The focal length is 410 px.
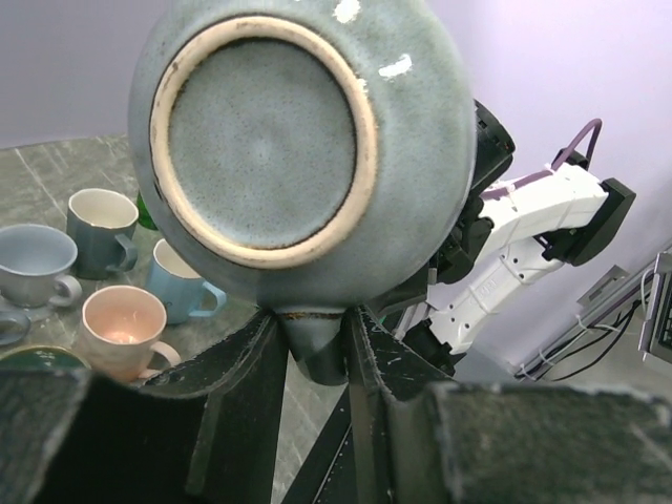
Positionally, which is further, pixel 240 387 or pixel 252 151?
pixel 252 151

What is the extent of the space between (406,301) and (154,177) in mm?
137

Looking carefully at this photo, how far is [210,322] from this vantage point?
626mm

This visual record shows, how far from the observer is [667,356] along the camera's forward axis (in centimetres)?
65.9

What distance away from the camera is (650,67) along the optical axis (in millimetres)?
668

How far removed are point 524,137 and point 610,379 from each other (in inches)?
19.10

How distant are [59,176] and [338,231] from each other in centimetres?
79.0

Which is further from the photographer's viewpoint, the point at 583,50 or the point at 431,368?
the point at 583,50

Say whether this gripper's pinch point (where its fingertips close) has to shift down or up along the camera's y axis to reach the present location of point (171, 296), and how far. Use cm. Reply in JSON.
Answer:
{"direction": "down", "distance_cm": 3.7}

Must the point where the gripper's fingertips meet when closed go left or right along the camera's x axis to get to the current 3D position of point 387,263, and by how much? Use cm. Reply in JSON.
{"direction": "right", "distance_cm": 1.9}

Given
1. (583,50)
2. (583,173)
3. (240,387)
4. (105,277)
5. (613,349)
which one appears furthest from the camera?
(613,349)

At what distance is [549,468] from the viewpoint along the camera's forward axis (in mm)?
30

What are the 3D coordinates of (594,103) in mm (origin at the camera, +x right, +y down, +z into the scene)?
(455, -265, 711)

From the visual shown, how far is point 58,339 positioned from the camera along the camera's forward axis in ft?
1.636

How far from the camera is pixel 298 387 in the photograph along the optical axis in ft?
2.008

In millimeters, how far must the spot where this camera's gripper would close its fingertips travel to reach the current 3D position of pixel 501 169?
217

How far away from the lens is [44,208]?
2.108 feet

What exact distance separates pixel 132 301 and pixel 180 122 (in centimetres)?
46.2

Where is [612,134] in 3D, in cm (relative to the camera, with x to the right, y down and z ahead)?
(49.2, -21.2, 71.9)

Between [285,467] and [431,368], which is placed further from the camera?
[285,467]

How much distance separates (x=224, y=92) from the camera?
0.313 ft

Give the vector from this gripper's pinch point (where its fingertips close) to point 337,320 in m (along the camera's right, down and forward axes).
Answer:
(0.007, 0.002, -0.027)

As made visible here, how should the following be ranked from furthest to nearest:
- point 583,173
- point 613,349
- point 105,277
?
1. point 613,349
2. point 105,277
3. point 583,173

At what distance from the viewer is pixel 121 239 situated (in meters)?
0.532

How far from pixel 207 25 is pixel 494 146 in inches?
9.42

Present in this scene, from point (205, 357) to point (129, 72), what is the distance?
91.4 cm

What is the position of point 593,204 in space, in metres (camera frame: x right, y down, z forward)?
(0.279, -0.054, 0.438)
